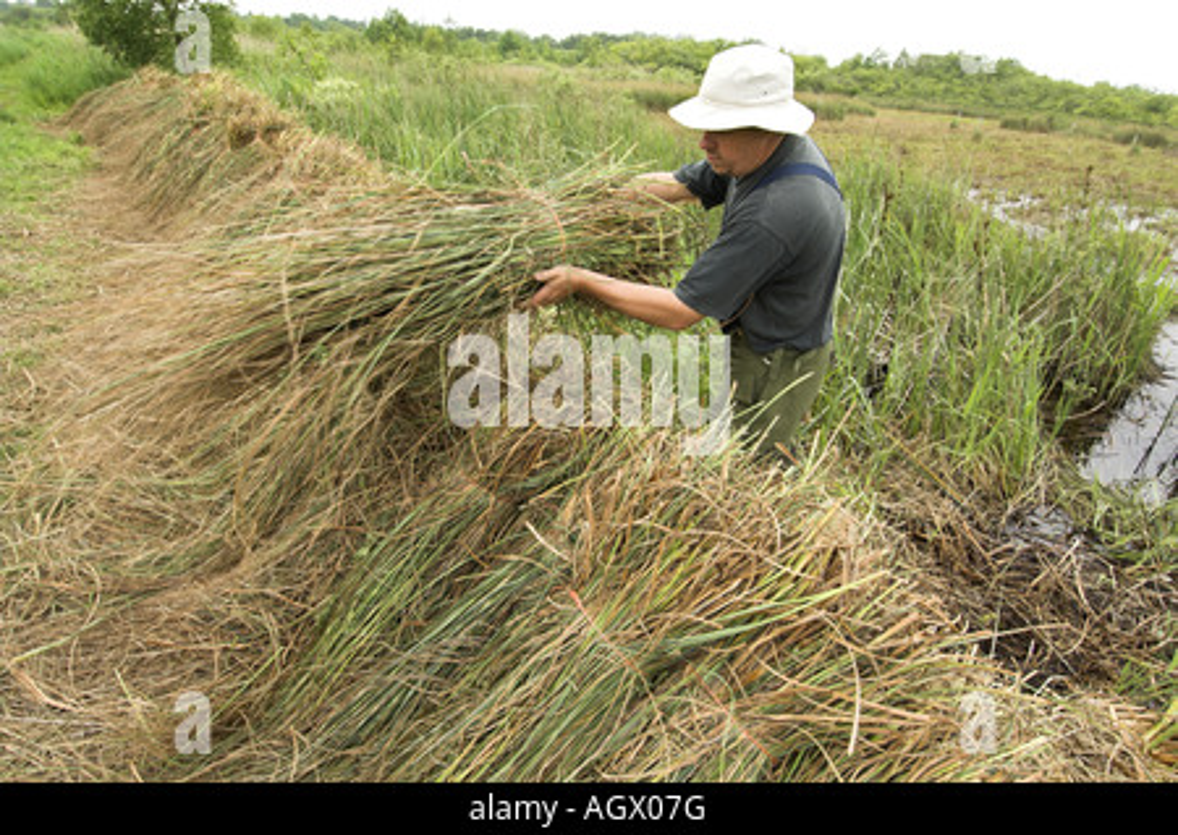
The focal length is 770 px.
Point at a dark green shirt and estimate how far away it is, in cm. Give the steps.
Position in the image: (770, 252)
Opposite edges: (770, 349), (784, 140)
Span in the image = sqrt((784 - 770)**2 + (349 - 140)**2) = 209 px
Actual span ~ 49.3 cm
Depth = focal length * actual span / span in the image = 770 * 49.3 / 209 = 181.6 cm
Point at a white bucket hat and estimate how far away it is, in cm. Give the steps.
Position in the image: (747, 95)
Opposite edges: (668, 111), (791, 90)
Span in the image = sqrt((791 - 668)**2 + (111 - 90)**2) = 125 px
Actual span ~ 28.8 cm
Depth = focal length * actual span / span in the image = 770 * 28.8 / 125 = 177.4 cm
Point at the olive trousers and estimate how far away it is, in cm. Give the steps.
Position in the image: (773, 391)
Opposite edges: (755, 451), (791, 349)
Span in the image = sqrt((791 - 755)**2 + (451 - 349)**2) = 108 px
Actual span ~ 30.2 cm
Depth = focal length * actual span / span in the image = 770 * 30.2 / 108 = 215.3 cm
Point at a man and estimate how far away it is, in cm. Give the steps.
Position in the image: (749, 244)
Opposite edges: (744, 51), (760, 448)
Span in the image = sqrt((760 - 744)**2 + (448 - 51)**2) = 397 px
Actual span ~ 94.9 cm
Depth = focal length * actual span / span in the image = 770 * 94.9 / 397 = 184.1 cm
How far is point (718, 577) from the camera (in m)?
1.385
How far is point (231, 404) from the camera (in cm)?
163.9
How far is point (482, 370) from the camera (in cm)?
177.0
